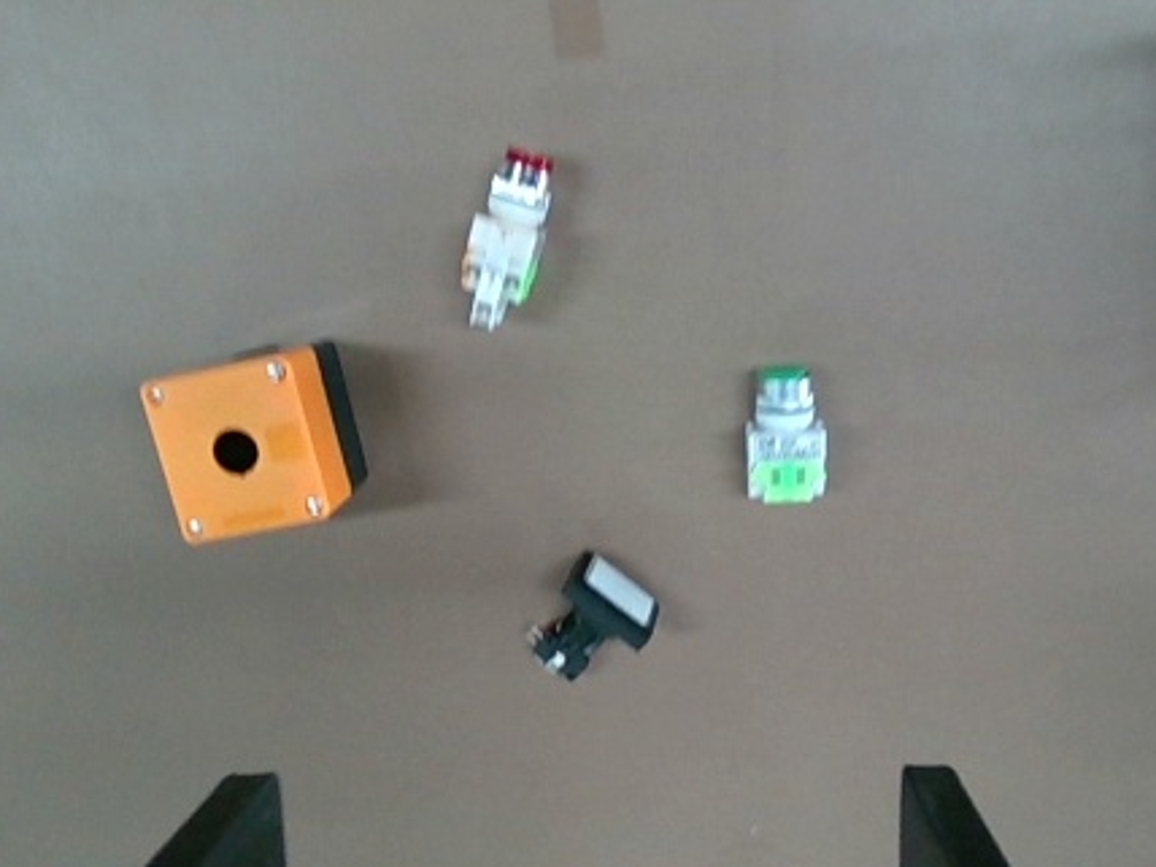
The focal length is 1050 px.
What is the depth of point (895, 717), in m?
0.567
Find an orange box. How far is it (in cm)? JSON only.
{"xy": [257, 438], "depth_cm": 47.2}
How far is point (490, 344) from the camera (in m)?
0.529
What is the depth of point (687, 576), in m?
0.553
